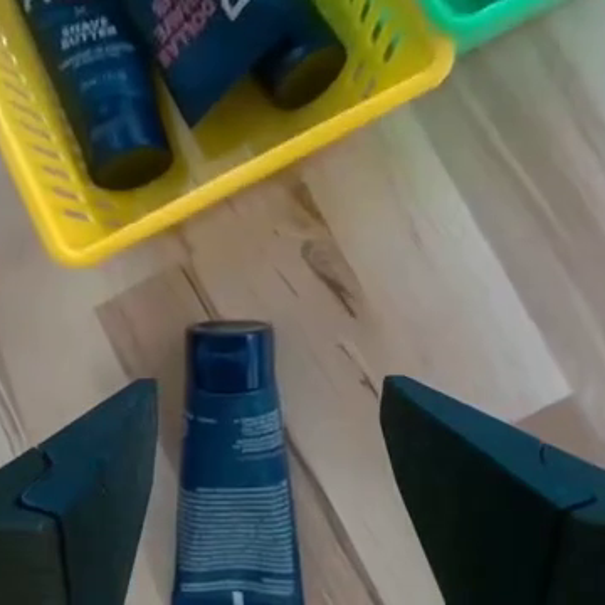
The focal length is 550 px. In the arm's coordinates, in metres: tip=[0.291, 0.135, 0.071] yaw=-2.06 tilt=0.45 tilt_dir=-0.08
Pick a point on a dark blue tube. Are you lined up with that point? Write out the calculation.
Dark blue tube: pixel (237, 545)
Going straight down, the gripper lands at: (302, 368)
Error right in the image ≈ -0.020 m
Error up in the image ≈ -0.057 m
Image right, in the arm's axes = (cos(yaw), sin(yaw)) = (cos(-2.06), sin(-2.06)) = (-0.470, -0.883)
Image up, in the arm's axes = (-sin(yaw), cos(yaw)) = (0.883, -0.470)
Move = error right × image right + error up × image up = -0.020 × (-0.470, -0.883) + (-0.057) × (0.883, -0.470) = (-0.041, 0.044) m
Goal = tip + move = (0.291, 0.135) + (-0.041, 0.044) = (0.250, 0.179) m
Distance to move = √((-0.041)² + 0.044²) = 0.060 m
Lined up (within 0.02 m)? 0.060 ≥ 0.02, so no
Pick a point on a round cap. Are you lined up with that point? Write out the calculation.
Round cap: pixel (229, 345)
Going straight down, the gripper lands at: (302, 368)
Error right in the image ≈ -0.020 m
Error up in the image ≈ 0.008 m
Image right, in the arm's axes = (cos(yaw), sin(yaw)) = (cos(-2.06), sin(-2.06)) = (-0.470, -0.883)
Image up, in the arm's axes = (-sin(yaw), cos(yaw)) = (0.883, -0.470)
Move = error right × image right + error up × image up = -0.020 × (-0.470, -0.883) + 0.008 × (0.883, -0.470) = (0.016, 0.014) m
Goal = tip + move = (0.291, 0.135) + (0.016, 0.014) = (0.307, 0.149) m
Distance to move = √(0.016² + 0.014²) = 0.021 m
Lined up (within 0.02 m)? 0.021 ≥ 0.02, so no
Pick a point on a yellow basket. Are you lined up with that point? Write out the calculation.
Yellow basket: pixel (252, 136)
Going straight down, the gripper lands at: (302, 368)
Error right in the image ≈ -0.016 m
Error up in the image ≈ 0.080 m
Image right, in the arm's axes = (cos(yaw), sin(yaw)) = (cos(-2.06), sin(-2.06)) = (-0.470, -0.883)
Image up, in the arm's axes = (-sin(yaw), cos(yaw)) = (0.883, -0.470)
Move = error right × image right + error up × image up = -0.016 × (-0.470, -0.883) + 0.080 × (0.883, -0.470) = (0.078, -0.023) m
Goal = tip + move = (0.291, 0.135) + (0.078, -0.023) = (0.369, 0.112) m
Distance to move = √(0.078² + (-0.023)²) = 0.081 m
Lined up (within 0.02 m)? 0.081 ≥ 0.02, so no
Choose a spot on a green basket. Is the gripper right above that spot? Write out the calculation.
Green basket: pixel (476, 27)
Going straight down, the gripper lands at: (302, 368)
Error right in the image ≈ 0.046 m
Error up in the image ≈ 0.087 m
Image right, in the arm's axes = (cos(yaw), sin(yaw)) = (cos(-2.06), sin(-2.06)) = (-0.470, -0.883)
Image up, in the arm's axes = (-sin(yaw), cos(yaw)) = (0.883, -0.470)
Move = error right × image right + error up × image up = 0.046 × (-0.470, -0.883) + 0.087 × (0.883, -0.470) = (0.055, -0.082) m
Goal = tip + move = (0.291, 0.135) + (0.055, -0.082) = (0.346, 0.053) m
Distance to move = √(0.055² + (-0.082)²) = 0.099 m
Lined up (within 0.02 m)? 0.099 ≥ 0.02, so no
